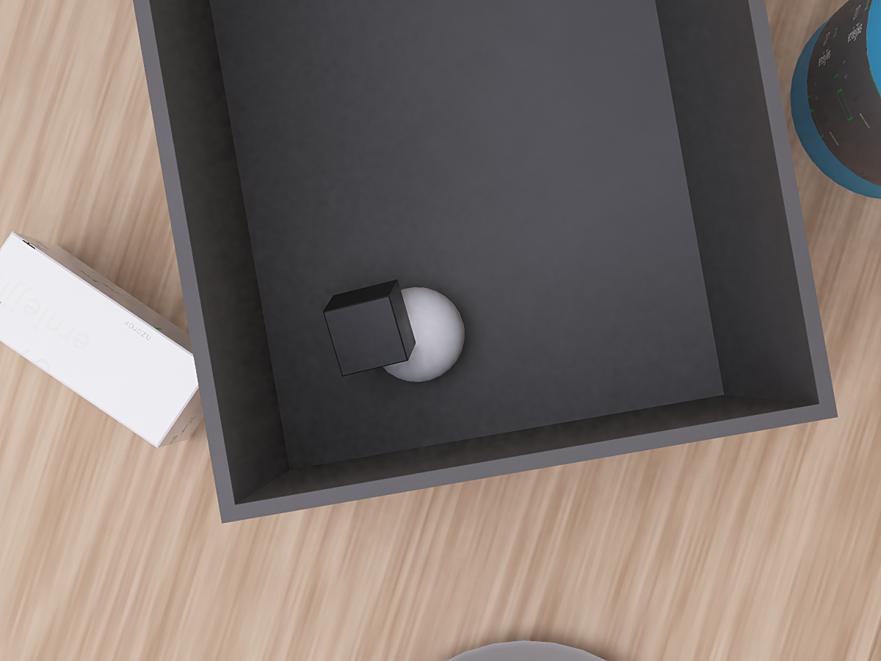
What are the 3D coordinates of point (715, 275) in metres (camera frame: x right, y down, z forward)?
(0.113, -0.023, 0.810)

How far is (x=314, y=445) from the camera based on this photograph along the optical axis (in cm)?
84.6

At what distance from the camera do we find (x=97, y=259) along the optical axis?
85.1cm

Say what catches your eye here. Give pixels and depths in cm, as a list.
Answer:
- box (98,340): 75.8 cm

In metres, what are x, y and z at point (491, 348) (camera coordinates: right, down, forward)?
(0.022, 0.008, 0.846)

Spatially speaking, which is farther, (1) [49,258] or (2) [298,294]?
(2) [298,294]

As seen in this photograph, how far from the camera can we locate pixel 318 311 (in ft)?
2.778

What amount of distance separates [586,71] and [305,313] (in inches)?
6.29

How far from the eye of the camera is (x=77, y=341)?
75.8 cm

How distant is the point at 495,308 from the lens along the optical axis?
847 mm

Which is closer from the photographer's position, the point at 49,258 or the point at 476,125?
the point at 49,258

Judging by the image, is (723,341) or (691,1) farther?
(723,341)

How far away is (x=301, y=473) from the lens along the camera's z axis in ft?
2.580

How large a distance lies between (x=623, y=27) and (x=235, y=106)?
17.1cm

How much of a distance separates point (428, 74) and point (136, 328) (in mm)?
181

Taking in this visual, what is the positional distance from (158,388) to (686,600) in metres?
0.251

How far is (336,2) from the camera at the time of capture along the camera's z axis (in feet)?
2.786

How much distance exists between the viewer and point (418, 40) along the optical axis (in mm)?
849
